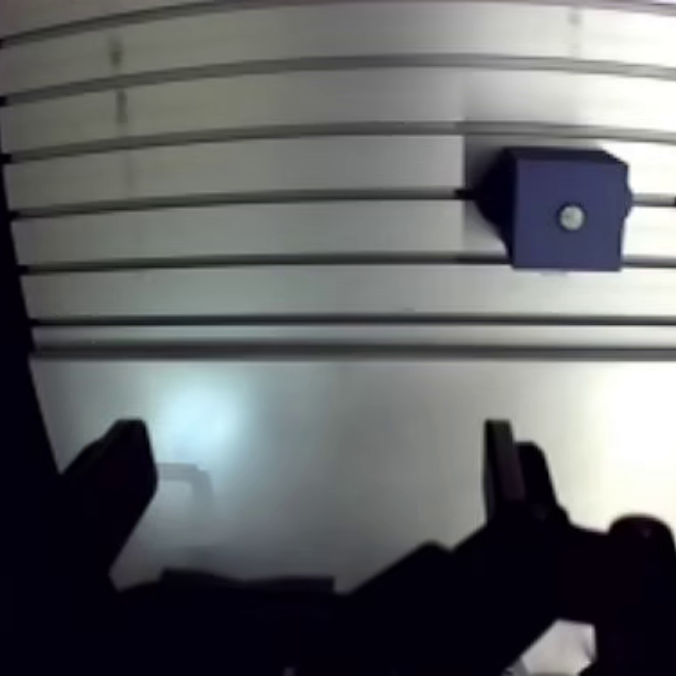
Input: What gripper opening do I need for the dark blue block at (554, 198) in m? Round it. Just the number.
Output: 0.08
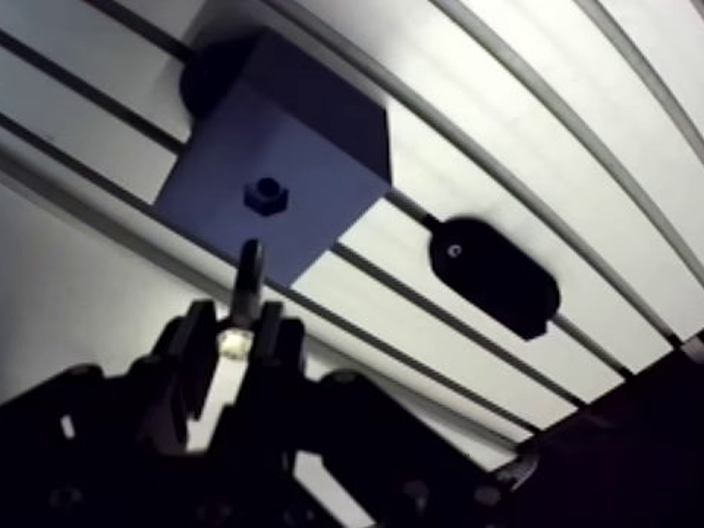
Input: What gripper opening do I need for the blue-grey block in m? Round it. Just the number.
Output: 0.08
